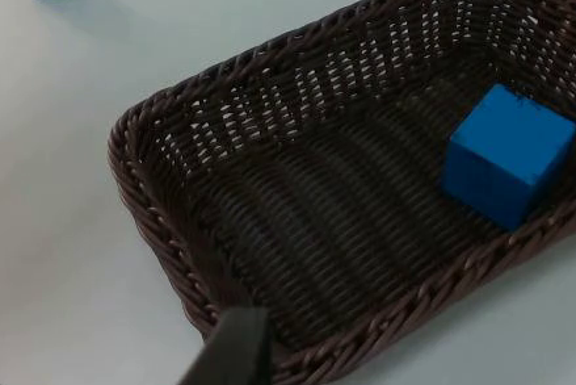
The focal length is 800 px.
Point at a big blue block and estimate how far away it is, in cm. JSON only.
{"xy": [507, 150], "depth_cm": 42.5}
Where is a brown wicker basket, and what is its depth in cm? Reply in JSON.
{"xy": [276, 174], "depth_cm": 48.8}
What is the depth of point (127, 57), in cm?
58.1
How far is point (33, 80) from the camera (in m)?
0.569
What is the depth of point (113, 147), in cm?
43.3
